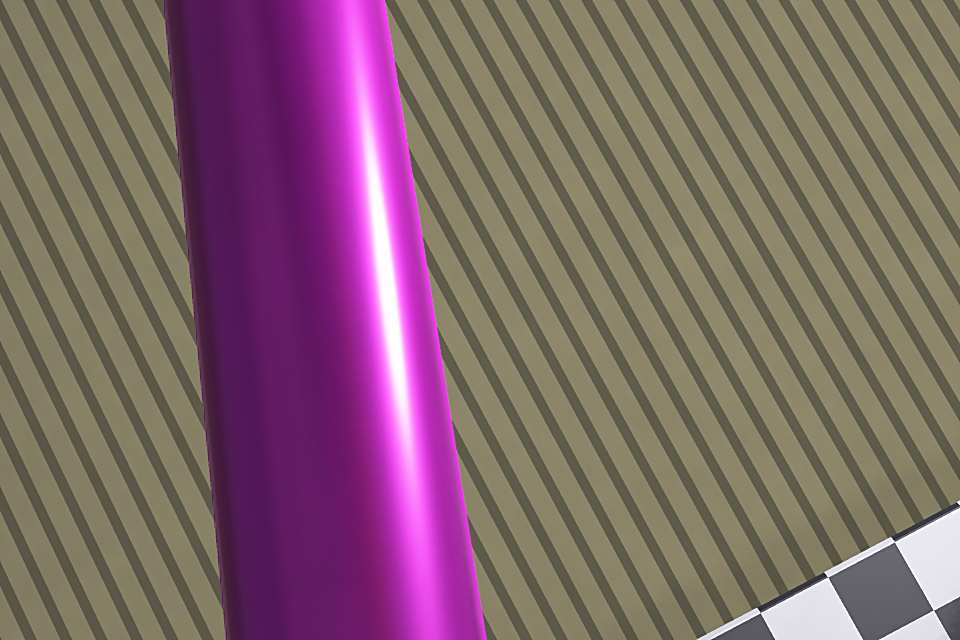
Q: Which is the more faraway one, the surface at (687, 559) or the surface at (215, 328)?
A: It would be the surface at (687, 559).
Q: Which is the more faraway one, the surface at (426, 429) or the surface at (517, 481)?
A: It would be the surface at (517, 481).
Q: Where along the depth axis is the surface at (386, 256), counting from the camera?
A: Close to 448 mm.
Q: Along the viewing direction, how far away is the surface at (389, 200)?
A: About 457 mm.
Q: In the actual world, the surface at (687, 559) is how far from the surface at (215, 328)?
A: It comes to 1323 mm.
Q: Say the depth of the surface at (418, 540).
A: 415 mm.
Q: Please determine how far apart the surface at (386, 256) and the surface at (389, 200) are.
A: Estimated: 15 mm.
Q: Checking: how far is the surface at (517, 481) from the surface at (418, 540)?
A: Roughly 1340 mm in a straight line.
